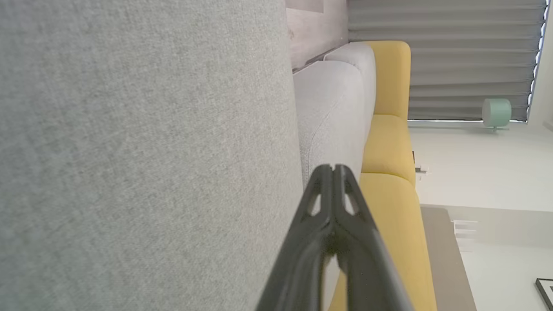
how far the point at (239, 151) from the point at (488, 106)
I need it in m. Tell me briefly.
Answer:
About 3.36 meters, straight-line.
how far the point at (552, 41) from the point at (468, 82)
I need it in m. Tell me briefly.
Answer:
About 0.90 meters, straight-line.
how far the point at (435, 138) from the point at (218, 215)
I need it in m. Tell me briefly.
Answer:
About 3.20 meters, straight-line.
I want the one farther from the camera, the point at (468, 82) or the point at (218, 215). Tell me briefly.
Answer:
The more distant is the point at (468, 82).
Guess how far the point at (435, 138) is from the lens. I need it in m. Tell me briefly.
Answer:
Close to 2.96 meters.
